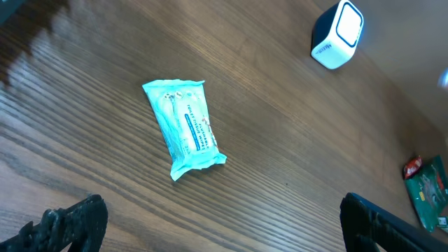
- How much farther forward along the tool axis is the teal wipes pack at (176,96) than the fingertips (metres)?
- 0.201 metres.
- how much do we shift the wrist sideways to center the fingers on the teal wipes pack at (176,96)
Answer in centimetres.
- Left by 5.9 centimetres.
